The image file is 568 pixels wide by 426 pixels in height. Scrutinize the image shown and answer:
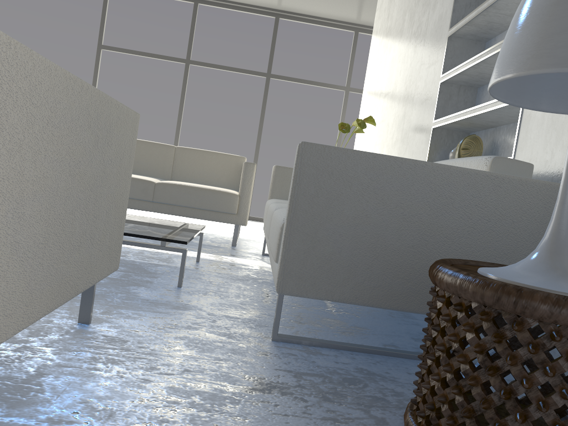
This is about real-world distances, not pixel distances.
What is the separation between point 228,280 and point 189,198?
1.24 m

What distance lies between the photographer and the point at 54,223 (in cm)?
86

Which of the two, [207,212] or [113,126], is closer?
[113,126]

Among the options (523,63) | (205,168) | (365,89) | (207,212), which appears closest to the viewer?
(523,63)

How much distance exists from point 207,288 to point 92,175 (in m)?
1.05

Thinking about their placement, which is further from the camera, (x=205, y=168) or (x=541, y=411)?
(x=205, y=168)

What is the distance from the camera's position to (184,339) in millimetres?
1355

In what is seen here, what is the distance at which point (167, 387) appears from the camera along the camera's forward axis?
1037 mm

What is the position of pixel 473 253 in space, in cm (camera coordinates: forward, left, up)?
(142, -55, -12)

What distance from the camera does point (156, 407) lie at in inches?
37.2

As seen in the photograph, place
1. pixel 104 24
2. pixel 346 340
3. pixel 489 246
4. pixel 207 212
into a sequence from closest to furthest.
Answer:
1. pixel 489 246
2. pixel 346 340
3. pixel 207 212
4. pixel 104 24

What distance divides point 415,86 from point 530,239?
77.2 inches

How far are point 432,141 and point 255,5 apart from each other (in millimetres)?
3789

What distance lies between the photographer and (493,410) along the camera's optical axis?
81 cm

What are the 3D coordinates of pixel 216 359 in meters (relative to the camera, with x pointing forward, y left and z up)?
(1.24, 0.17, -0.37)

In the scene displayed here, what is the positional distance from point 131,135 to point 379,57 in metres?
3.56

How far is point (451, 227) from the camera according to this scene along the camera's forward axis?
1.42 m

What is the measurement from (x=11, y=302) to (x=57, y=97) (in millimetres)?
329

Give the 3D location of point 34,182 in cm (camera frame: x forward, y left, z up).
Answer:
(76, 38, 5)

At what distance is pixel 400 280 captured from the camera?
1.42 m

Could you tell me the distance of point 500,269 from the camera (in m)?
0.97

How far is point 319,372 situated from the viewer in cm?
126
